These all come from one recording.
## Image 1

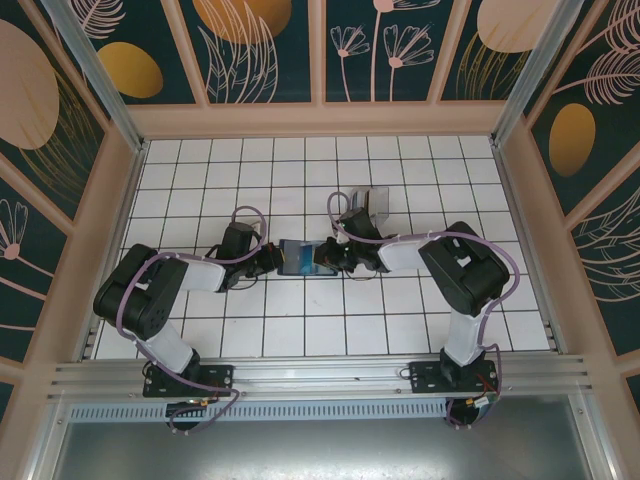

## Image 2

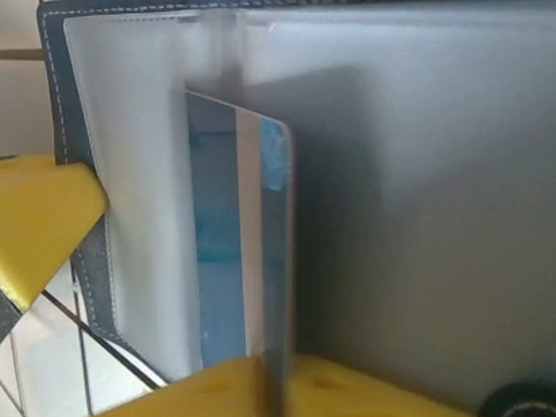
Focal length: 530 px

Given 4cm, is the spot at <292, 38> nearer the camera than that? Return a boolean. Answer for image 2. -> False
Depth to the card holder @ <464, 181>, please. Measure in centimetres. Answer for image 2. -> 7.5cm.
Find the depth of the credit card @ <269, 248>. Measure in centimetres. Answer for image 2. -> 9.4cm.
